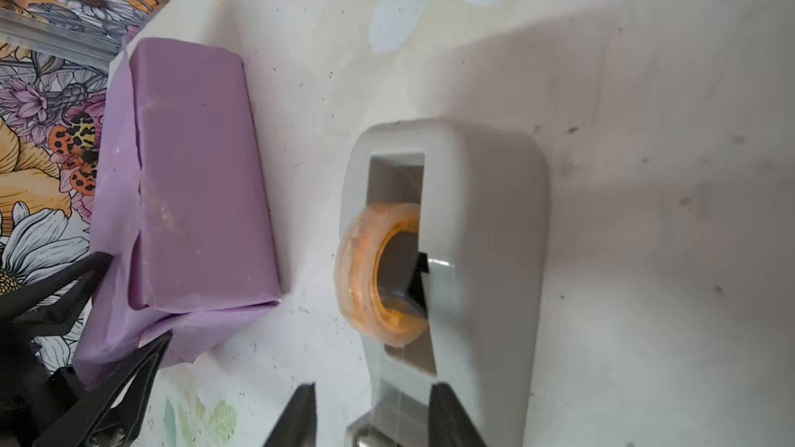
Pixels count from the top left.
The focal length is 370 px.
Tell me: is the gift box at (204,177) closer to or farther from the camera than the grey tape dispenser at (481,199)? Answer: farther
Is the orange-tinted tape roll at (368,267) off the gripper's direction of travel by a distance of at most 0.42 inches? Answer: nope
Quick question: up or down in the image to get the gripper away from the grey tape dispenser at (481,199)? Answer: down
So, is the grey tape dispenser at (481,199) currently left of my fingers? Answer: nope
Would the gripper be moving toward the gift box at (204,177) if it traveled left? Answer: yep
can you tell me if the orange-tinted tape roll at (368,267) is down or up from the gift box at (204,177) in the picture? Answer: down
